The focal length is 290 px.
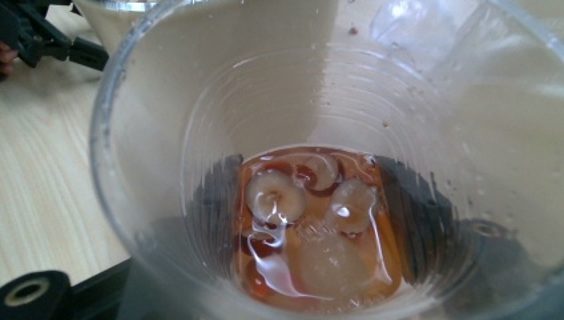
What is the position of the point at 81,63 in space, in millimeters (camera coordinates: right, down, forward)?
(-186, -91, 268)

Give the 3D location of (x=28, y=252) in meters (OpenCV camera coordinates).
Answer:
(-0.167, 0.061, 0.190)

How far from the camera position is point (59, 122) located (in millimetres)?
257

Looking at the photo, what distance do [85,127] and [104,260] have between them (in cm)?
12.9

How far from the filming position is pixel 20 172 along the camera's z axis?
22.8 centimetres

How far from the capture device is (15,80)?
0.964 feet

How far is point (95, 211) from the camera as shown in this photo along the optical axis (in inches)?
8.07

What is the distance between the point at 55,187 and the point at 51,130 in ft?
0.216

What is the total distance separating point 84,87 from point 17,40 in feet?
0.186

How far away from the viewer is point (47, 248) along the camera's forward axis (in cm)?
19.1

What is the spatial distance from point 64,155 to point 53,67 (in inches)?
5.19

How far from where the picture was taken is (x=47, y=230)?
0.652 feet

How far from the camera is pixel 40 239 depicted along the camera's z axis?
0.195 metres

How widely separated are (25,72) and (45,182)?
0.159 metres

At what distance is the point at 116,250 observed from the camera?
0.618 ft

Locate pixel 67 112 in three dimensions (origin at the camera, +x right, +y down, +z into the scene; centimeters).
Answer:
(-19.7, -4.4, 26.3)

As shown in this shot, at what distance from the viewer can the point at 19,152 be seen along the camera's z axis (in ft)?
0.786
